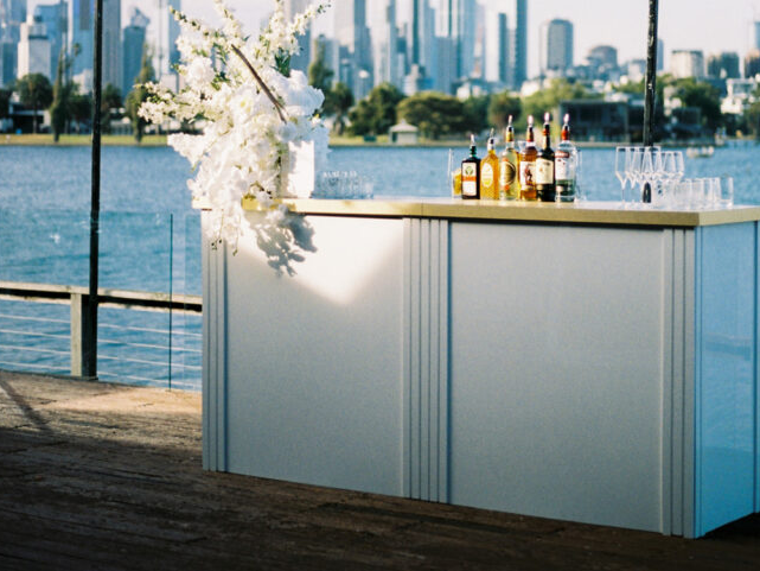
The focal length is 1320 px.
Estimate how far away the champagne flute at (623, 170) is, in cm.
430.5
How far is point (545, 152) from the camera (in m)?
4.496
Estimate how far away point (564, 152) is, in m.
4.469
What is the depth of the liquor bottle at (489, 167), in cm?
459.0
